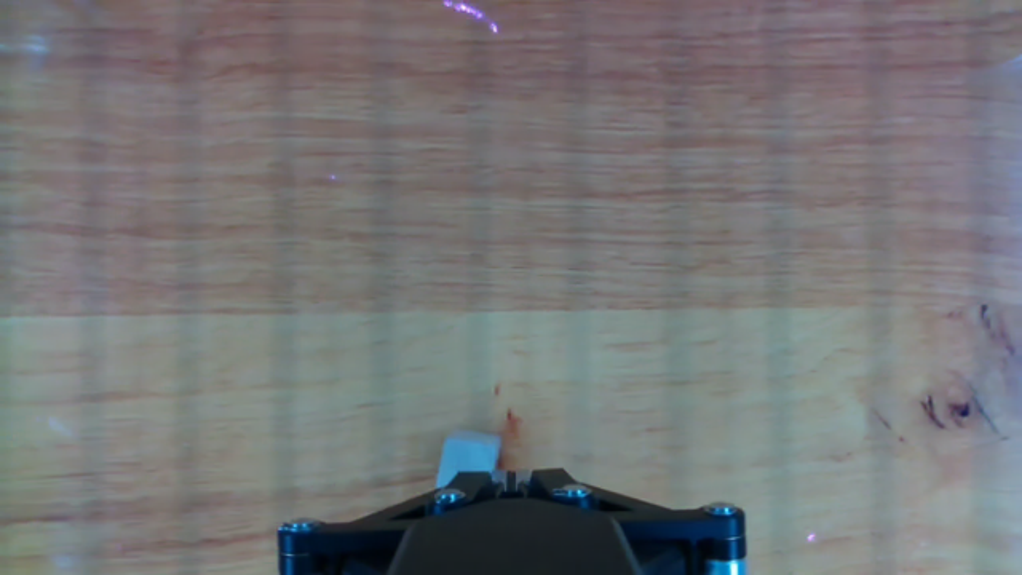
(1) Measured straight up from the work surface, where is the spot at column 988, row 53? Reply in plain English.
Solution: Measured up from the work surface, the spot at column 988, row 53 is at 0 mm.
